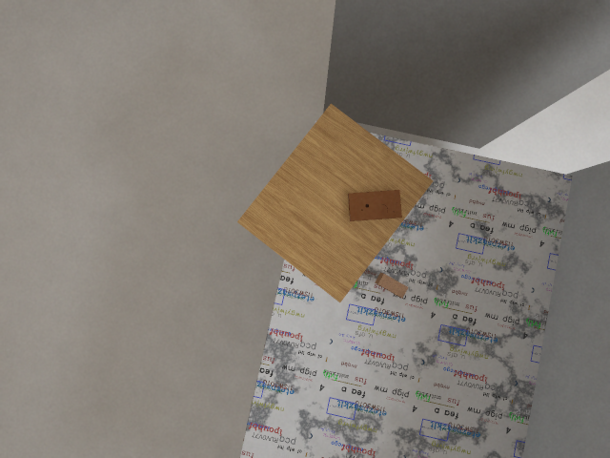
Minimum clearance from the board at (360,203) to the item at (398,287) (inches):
6 in
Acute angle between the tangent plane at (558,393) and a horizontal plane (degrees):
90°
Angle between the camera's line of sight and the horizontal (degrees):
86°
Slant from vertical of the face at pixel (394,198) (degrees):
89°
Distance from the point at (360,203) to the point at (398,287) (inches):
10 in
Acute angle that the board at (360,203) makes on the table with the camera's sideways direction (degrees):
4°
